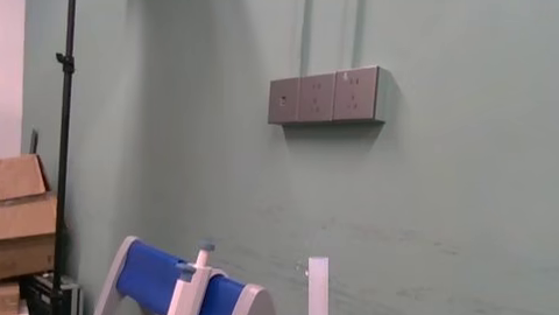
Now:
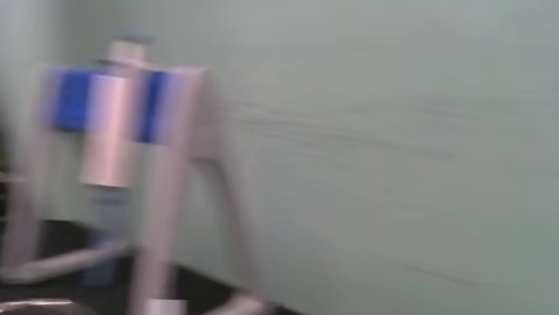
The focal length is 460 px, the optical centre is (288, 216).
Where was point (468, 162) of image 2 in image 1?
out of view
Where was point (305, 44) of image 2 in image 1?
[361, 225]
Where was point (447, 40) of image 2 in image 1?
[497, 249]
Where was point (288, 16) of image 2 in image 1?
[347, 197]
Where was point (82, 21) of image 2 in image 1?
[163, 161]
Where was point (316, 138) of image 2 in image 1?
[362, 312]
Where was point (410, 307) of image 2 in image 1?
out of view
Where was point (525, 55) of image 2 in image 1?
out of view
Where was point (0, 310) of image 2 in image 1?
out of view
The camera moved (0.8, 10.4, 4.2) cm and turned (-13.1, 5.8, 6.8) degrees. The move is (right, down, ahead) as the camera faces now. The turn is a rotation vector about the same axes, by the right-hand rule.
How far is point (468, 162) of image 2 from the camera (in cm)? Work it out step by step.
Match in image 1: out of view, so can't triangulate
Depth by eye ≈ 63.2 cm
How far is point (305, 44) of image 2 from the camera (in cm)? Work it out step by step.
Match in image 1: (361, 225)
Lens distortion: small
With the camera's turn undone = (361, 225) rotated by (13.1, -5.8, -6.8) degrees = (309, 113)
Shift in y = 113 − 44 = 69 px
Pixels from centre = 113 − 216 = -103 px
Depth = (focal length × move down − pixels from centre × move ahead) ÷ shift = (460 × 10.4 − (-103) × 4.2) ÷ 69 = (4784 − (-432.6)) ÷ 69 = 5216.6 ÷ 69 = 75.6 cm
